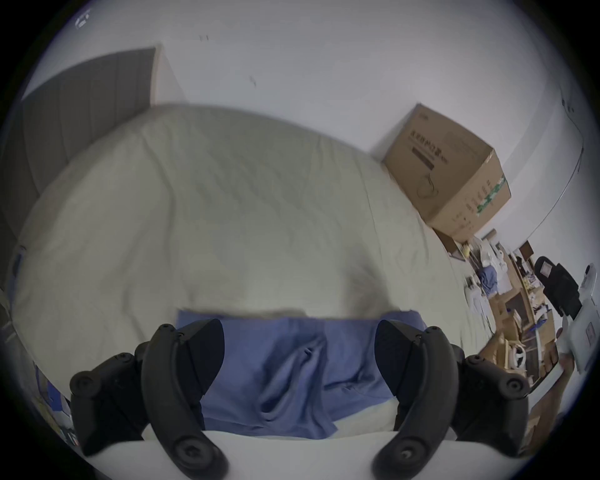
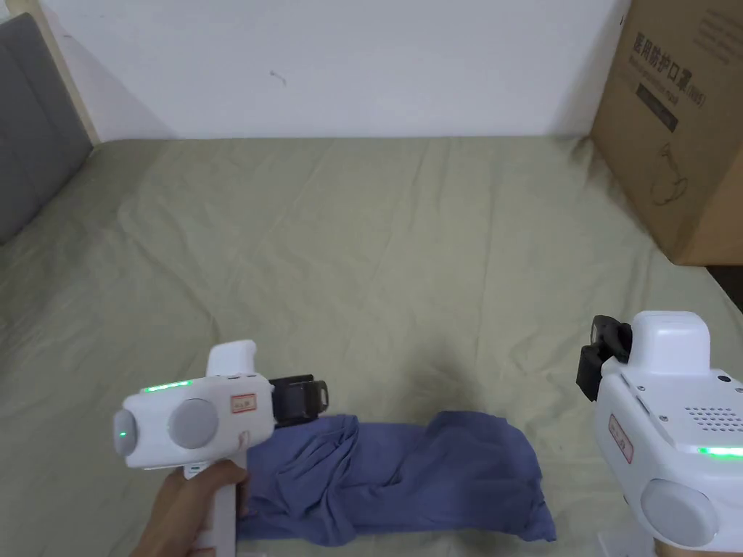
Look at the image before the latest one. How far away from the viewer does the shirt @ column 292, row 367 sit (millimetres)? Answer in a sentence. The scene depth at the shirt @ column 292, row 367 is 190 mm.
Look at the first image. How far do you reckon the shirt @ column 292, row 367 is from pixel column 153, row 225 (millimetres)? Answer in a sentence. The 3D distance between the shirt @ column 292, row 367 and pixel column 153, row 225 comes to 309 mm.
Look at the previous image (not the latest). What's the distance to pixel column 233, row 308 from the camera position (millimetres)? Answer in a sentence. Pixel column 233, row 308 sits 220 mm from the camera.
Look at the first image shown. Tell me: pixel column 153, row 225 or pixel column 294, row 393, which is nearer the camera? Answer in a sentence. Of pixel column 153, row 225 and pixel column 294, row 393, the shallower in depth is pixel column 294, row 393.
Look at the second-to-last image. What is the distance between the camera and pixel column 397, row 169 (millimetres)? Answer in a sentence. Along the camera's viewing axis, pixel column 397, row 169 is 920 mm out.
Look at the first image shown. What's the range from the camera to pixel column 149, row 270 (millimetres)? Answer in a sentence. The estimated depth of pixel column 149, row 270 from the camera is 197 mm.
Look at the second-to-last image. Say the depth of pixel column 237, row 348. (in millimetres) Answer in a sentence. The scene depth at pixel column 237, row 348 is 187 mm.
